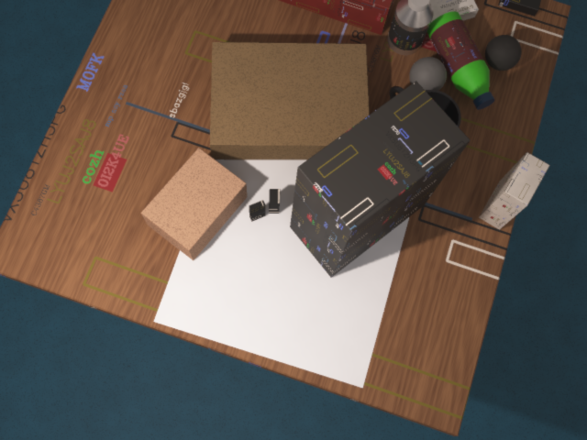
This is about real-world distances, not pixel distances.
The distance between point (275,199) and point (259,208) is 0.027 meters.
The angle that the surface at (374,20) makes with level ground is 90 deg.
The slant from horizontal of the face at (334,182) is 0 deg.
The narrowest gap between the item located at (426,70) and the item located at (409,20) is 0.027 meters.
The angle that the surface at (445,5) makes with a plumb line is 90 deg.
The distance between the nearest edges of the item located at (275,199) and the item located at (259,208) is 0.006 meters.
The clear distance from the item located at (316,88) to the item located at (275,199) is 0.064 meters.
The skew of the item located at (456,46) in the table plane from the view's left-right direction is 68 deg.
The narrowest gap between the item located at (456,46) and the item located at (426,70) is 0.006 meters.
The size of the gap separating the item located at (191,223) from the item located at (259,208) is 0.022 meters.
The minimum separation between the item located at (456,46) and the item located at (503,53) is 0.011 meters.
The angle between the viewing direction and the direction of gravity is 17 deg.
